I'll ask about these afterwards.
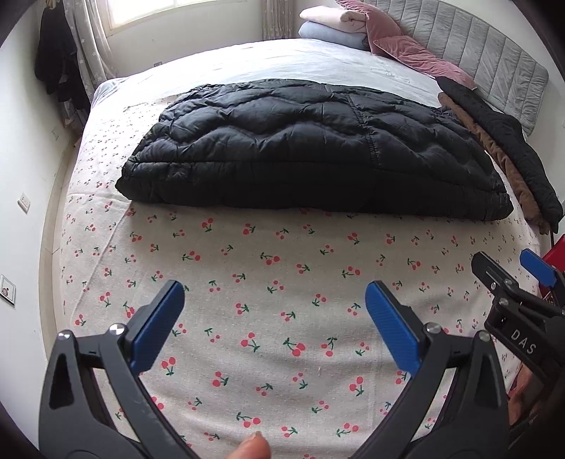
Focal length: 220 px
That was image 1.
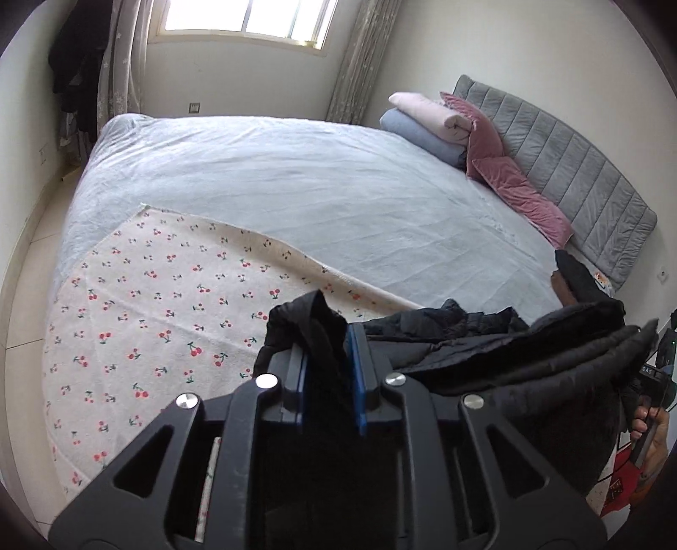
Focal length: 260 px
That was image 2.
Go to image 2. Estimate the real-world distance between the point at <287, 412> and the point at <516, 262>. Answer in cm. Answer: approximately 74.1 centimetres
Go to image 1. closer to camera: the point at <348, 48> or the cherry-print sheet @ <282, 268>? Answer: the cherry-print sheet @ <282, 268>
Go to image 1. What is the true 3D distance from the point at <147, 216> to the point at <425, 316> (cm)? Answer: approximately 32.5 centimetres
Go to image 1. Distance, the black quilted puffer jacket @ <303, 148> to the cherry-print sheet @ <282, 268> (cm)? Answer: approximately 11.8 centimetres
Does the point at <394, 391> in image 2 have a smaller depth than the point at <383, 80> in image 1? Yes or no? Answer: yes
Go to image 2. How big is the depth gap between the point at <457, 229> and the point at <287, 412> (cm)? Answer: approximately 53.3 centimetres
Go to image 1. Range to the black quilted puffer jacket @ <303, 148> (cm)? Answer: approximately 20.7 centimetres
